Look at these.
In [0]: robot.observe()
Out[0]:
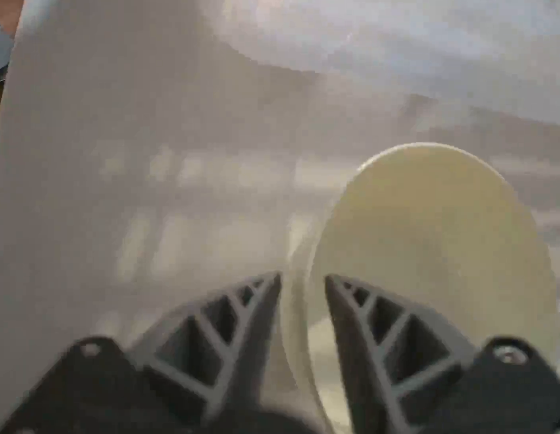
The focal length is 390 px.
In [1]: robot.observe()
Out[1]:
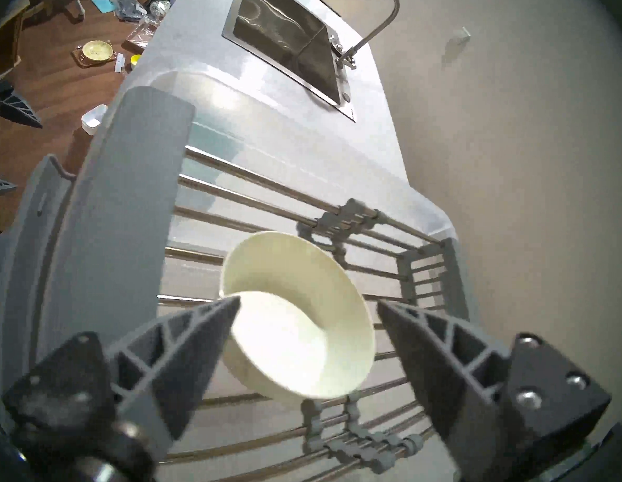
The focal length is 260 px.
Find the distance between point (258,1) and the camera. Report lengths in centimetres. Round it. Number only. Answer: 64
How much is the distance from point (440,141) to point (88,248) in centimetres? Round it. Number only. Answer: 121
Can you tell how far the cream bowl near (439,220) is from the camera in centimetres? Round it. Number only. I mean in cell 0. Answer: 18
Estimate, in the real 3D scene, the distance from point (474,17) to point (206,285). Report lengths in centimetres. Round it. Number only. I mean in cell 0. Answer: 14
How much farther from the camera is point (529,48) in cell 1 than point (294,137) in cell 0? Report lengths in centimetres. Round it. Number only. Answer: 56
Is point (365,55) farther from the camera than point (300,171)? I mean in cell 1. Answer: Yes.
